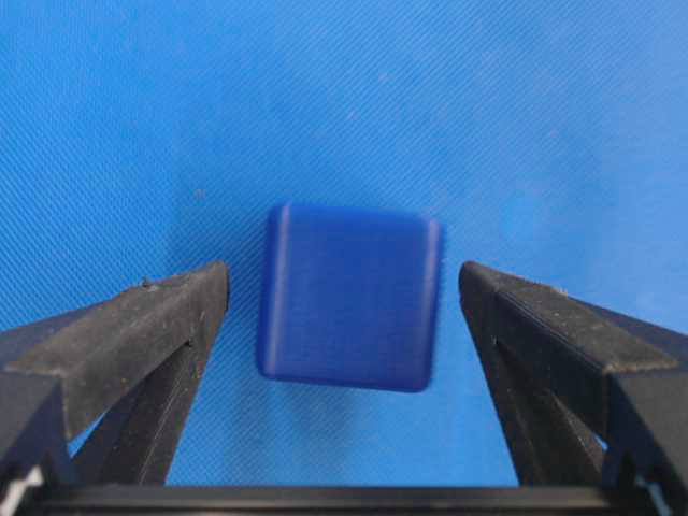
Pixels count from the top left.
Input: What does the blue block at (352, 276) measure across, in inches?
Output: Roughly 1.5 inches.
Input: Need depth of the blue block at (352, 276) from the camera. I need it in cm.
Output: Approximately 14.6 centimeters.
